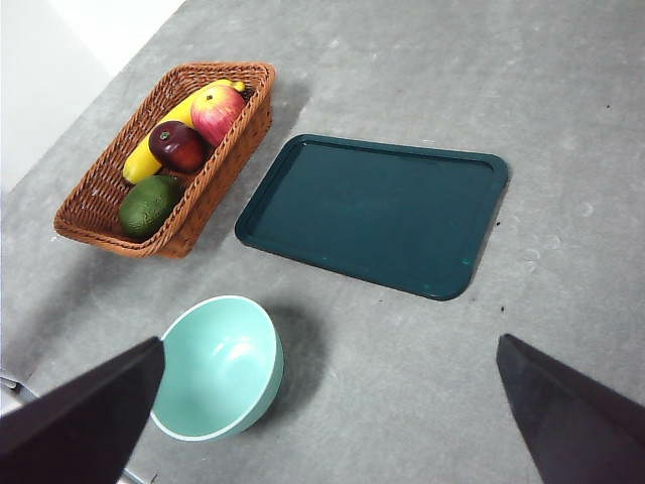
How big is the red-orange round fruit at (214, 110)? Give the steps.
True size ≈ 6.9 cm
Edges: (199, 132), (232, 86)
Size in pixels = √((232 − 199)² + (132 − 86)²) = 57 px
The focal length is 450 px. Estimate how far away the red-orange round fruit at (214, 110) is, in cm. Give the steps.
Depth = focal length × true size / size in pixels = 450 × 6.9 / 57 = 54.5 cm
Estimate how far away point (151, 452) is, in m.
0.411
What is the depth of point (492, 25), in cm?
56.6
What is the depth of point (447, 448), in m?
0.332
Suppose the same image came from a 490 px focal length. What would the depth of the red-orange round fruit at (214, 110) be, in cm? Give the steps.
Depth = focal length × true size / size in pixels = 490 × 6.9 / 57 = 59.3 cm
